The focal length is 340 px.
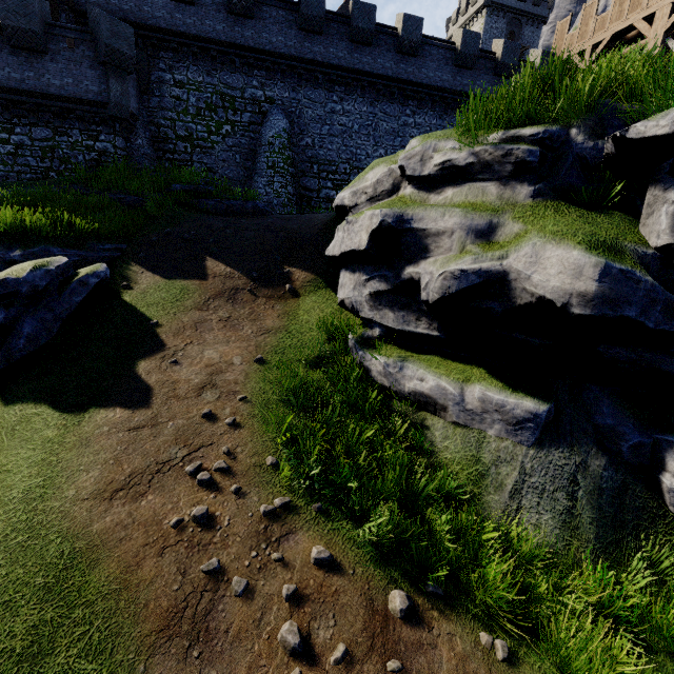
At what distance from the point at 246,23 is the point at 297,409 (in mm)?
22237

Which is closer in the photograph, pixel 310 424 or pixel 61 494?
pixel 61 494

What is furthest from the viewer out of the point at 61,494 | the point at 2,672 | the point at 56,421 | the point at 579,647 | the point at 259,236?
the point at 259,236

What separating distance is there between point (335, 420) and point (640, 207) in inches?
271

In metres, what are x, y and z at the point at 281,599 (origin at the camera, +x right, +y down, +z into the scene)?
(-0.76, 3.62, 4.64)

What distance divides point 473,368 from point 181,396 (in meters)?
6.28

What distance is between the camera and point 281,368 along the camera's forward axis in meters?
8.82

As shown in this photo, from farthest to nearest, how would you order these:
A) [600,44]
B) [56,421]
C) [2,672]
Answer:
[600,44] → [56,421] → [2,672]

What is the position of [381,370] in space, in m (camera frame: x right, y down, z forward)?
(1.08, 0.80, 8.11)

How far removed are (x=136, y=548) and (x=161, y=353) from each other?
15.3ft

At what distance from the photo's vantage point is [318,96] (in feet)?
68.6

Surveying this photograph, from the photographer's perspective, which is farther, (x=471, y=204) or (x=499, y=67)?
(x=499, y=67)

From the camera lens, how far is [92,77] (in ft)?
51.4

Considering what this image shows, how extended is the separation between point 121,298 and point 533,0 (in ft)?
229

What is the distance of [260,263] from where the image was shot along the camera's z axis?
12.7 meters

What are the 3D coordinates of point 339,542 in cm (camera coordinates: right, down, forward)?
(4, 333, 545)

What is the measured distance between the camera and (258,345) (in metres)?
9.44

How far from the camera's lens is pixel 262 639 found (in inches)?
167

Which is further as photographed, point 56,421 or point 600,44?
point 600,44

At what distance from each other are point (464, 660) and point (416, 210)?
7.20 m

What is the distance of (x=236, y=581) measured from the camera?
4.66m

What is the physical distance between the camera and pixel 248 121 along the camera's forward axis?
2041 cm

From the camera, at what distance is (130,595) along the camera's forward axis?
4.37 meters
